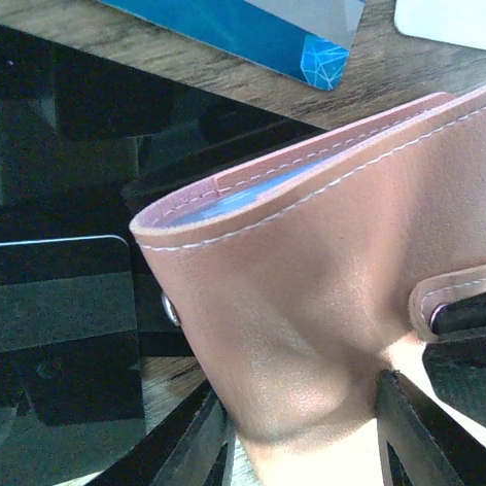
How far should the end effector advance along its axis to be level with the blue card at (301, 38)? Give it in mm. 11 millimetres
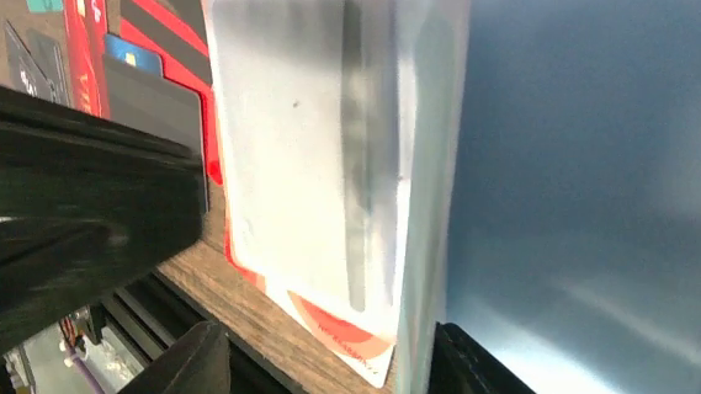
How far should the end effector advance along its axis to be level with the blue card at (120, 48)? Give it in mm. 152 millimetres
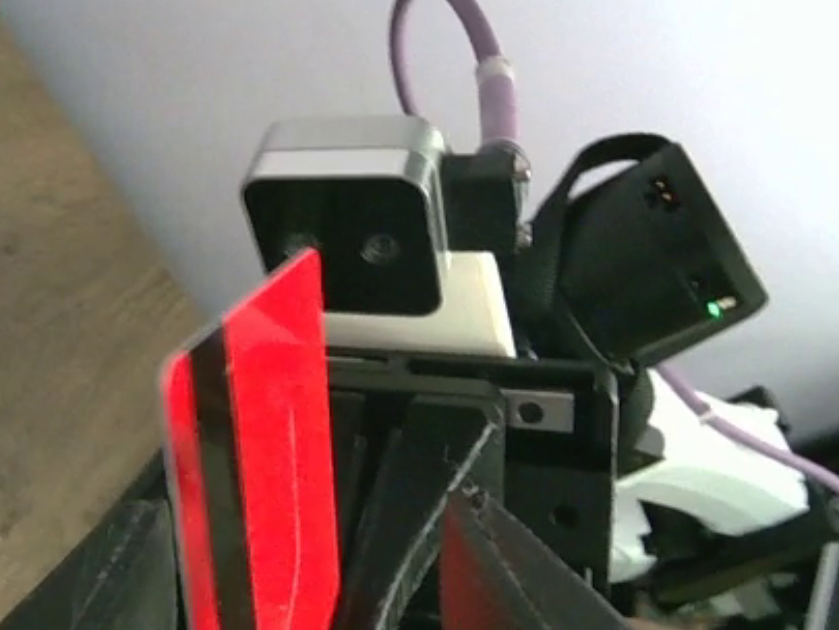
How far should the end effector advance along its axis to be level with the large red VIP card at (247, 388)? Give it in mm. 21 millimetres
